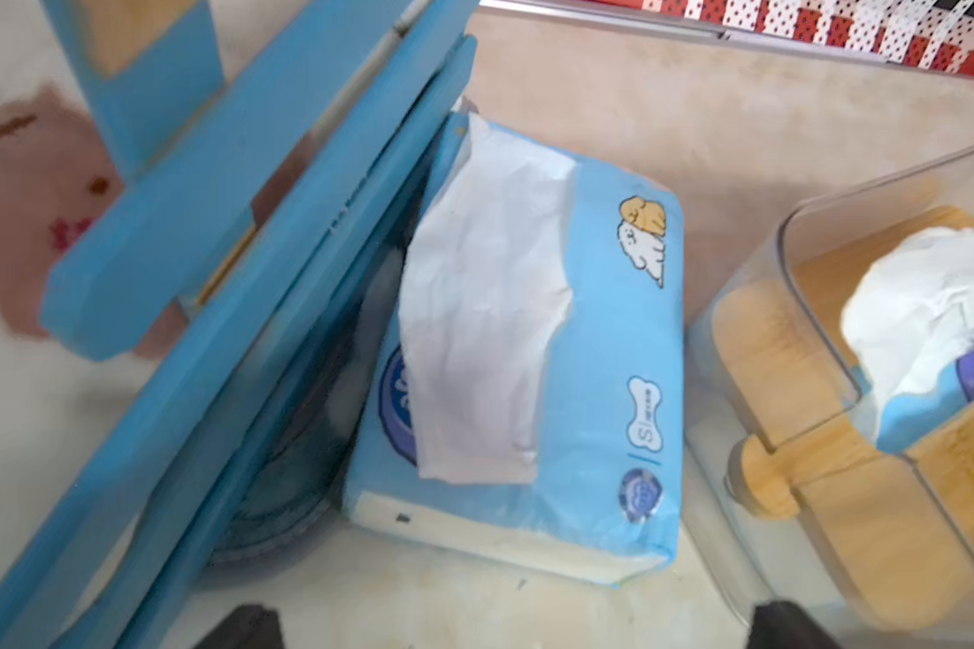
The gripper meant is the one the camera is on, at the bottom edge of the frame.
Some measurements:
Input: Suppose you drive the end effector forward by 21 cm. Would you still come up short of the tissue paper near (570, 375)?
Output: No.
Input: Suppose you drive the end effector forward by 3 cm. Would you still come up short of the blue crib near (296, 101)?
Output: Yes.
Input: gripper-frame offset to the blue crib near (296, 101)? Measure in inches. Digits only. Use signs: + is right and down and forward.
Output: (-1.6, -2.7, 2.0)
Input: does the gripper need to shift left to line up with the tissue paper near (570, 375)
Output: No.
